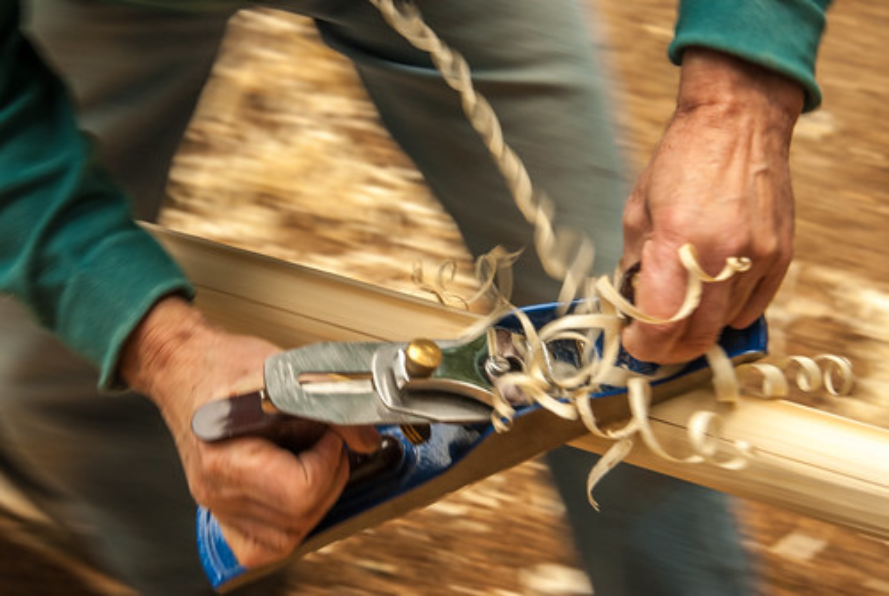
Input: nearer the camera? point [544, 9] or the metal blade at pixel [329, 385]
Format: JSON
Output: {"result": "metal blade at pixel [329, 385]"}
Input: nearer the camera? point [72, 294] or point [418, 125]
Format: JSON
Output: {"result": "point [72, 294]"}
Input: How far into the scene is point [489, 45], counting from the camera? Measure in cm. Format: JSON
Output: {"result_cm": 96}
Input: What's the spatial distance between point [544, 9] and the metal blade at pixel [329, 385]? Measure in cm. Format: JSON
Output: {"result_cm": 34}
Input: For the log: distance between point [72, 294] and point [418, 125]? Measure in cm. Format: JSON
Output: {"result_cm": 32}
